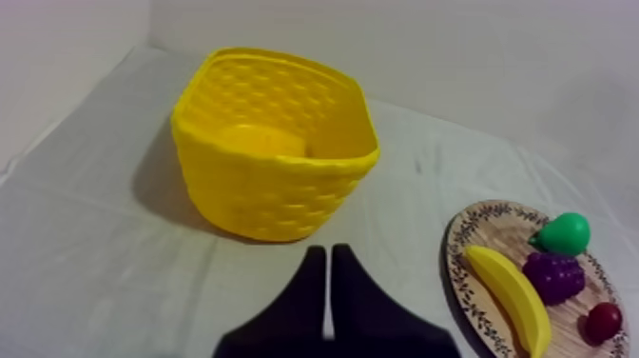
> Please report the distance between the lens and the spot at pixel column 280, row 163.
Close to 28.3 cm.
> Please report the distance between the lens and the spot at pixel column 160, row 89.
Close to 53.9 cm.
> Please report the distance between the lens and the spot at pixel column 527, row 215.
Close to 51.1 cm.
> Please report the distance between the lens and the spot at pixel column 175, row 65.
Close to 61.4 cm.
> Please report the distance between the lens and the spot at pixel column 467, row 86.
Close to 66.9 cm.
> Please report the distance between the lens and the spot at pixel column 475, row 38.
Close to 61.0 cm.
